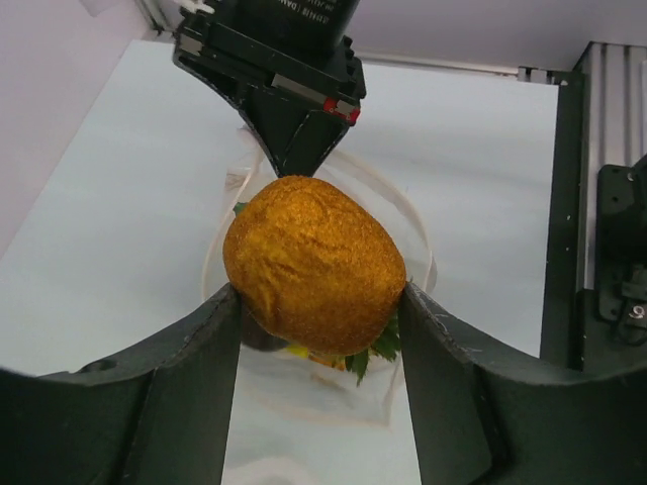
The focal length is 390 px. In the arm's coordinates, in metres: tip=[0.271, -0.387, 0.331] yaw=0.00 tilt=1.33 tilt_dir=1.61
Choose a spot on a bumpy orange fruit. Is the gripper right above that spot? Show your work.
Bumpy orange fruit: pixel (314, 258)
Where the gripper would land: (321, 287)
Gap right in the image ≈ 0.002 m
Gap up in the image ≈ 0.000 m
Image right, in the arm's axes = (cos(yaw), sin(yaw)) = (cos(0.00), sin(0.00)) = (1.000, 0.000)
Image up, in the arm's axes = (-sin(yaw), cos(yaw)) = (0.000, 1.000)
Move = gap right · image right + gap up · image up = 0.002 · (1.000, 0.000) + 0.000 · (0.000, 1.000) = (0.002, 0.000) m
Target = tip + move = (0.271, -0.387) + (0.002, 0.000) = (0.273, -0.387) m
Distance to move = √(0.002² + 0.000²) = 0.002 m
Lined up (within 0.02 m)? 0.002 < 0.02, so yes
